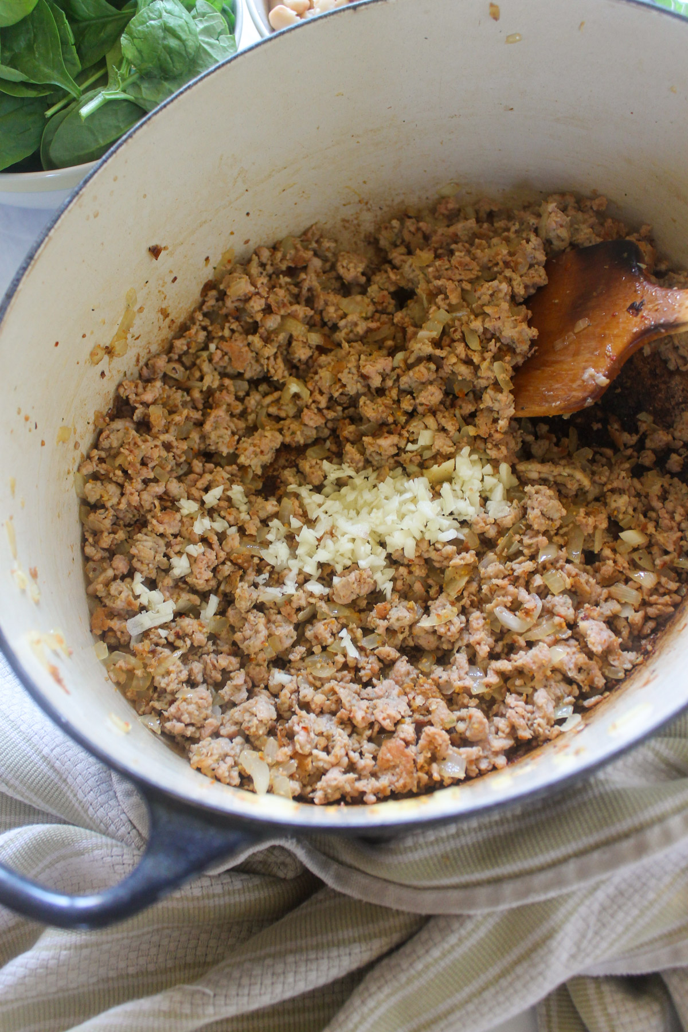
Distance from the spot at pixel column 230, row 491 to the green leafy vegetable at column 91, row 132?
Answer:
The distance is about 0.189 m.
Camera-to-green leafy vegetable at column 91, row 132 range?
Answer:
About 0.514 m from the camera.
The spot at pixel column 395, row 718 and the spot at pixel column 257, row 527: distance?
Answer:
Approximately 0.113 m.
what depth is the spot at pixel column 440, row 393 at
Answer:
0.500 m, roughly.
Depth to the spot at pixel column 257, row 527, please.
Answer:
Somewhere near 0.496 m.
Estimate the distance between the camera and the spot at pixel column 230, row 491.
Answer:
About 0.502 m.
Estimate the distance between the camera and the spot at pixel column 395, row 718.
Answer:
0.450 m.
